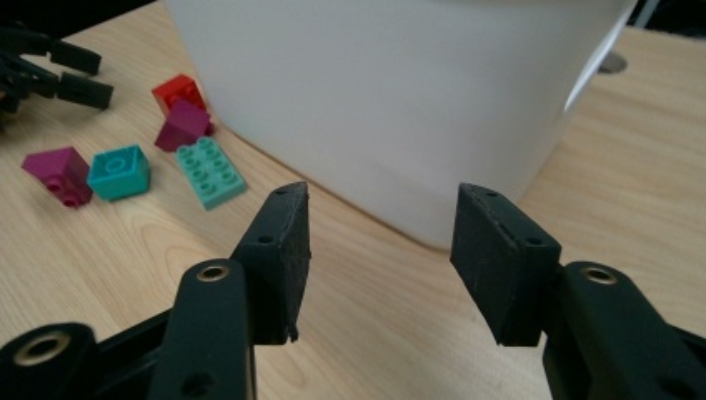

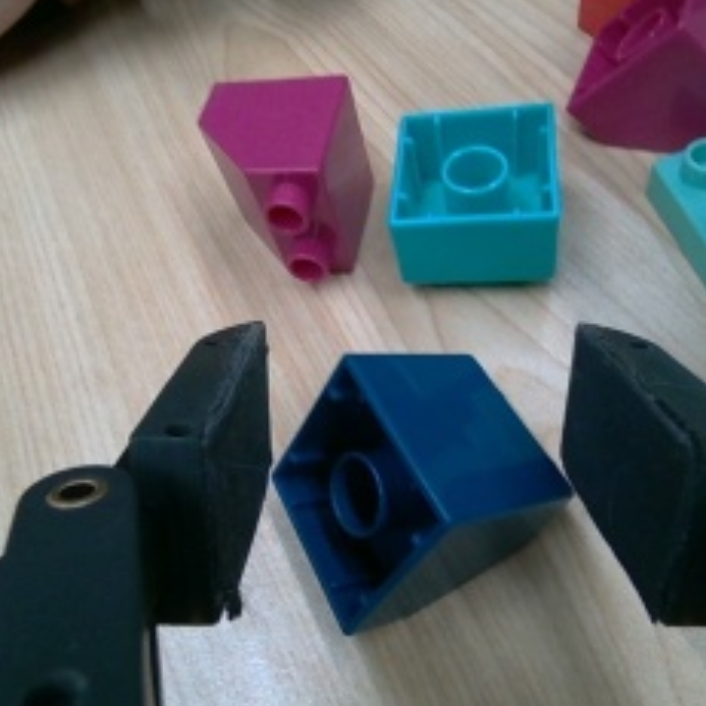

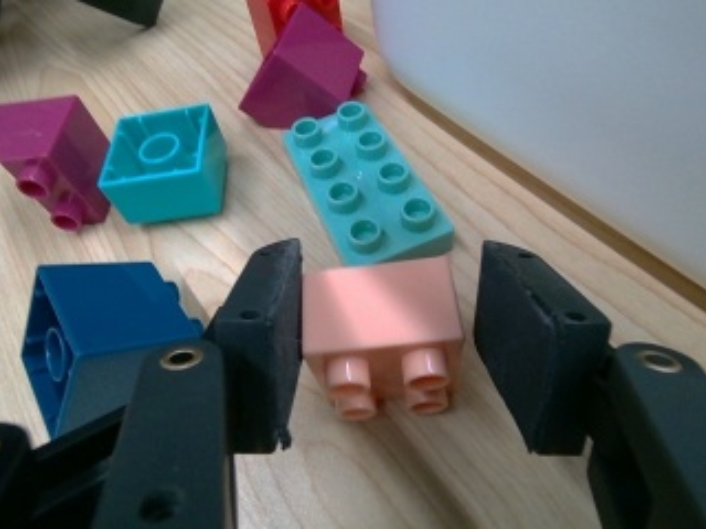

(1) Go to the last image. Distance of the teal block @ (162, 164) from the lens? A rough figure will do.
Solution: 6 in
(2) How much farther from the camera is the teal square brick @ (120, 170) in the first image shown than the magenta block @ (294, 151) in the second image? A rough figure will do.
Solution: 5 in
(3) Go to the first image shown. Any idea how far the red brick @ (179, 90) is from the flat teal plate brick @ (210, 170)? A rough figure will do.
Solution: 4 in
